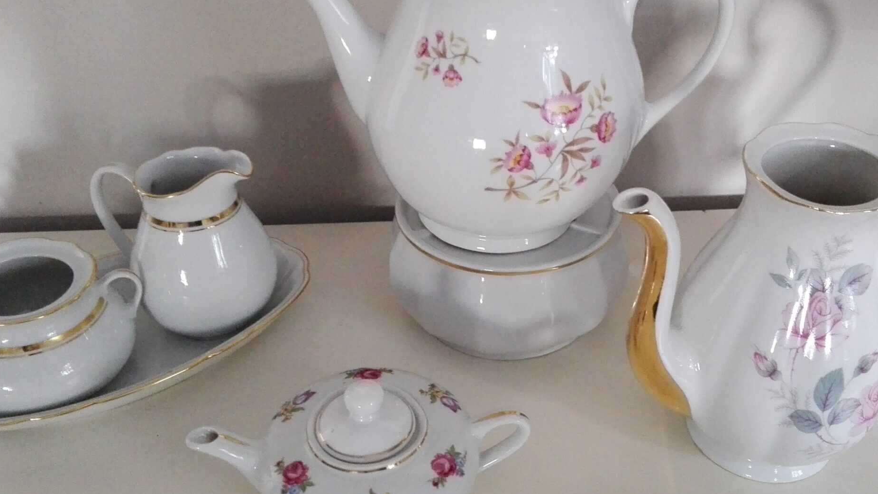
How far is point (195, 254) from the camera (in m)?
0.483
